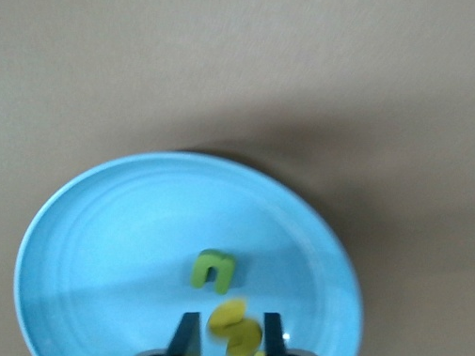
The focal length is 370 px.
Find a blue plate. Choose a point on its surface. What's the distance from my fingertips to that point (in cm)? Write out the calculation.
Where the fingertips would meet: at (230, 333), depth ≈ 16.4 cm
Blue plate: at (109, 252), depth ≈ 21.6 cm
Forward = object depth - fingertip depth = 21.6 - 16.4 = 5.2 cm
Right of the fingertips ≈ -7.5 cm
Down from the fingertips ≈ -2.9 cm
Straight-line distance = √(forward² + right² + down²) = √(5.2² + (-7.5)² + (-2.9)²) = 9.6 cm
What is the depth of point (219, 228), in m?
0.208
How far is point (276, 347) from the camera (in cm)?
12.9
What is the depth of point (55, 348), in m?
0.223
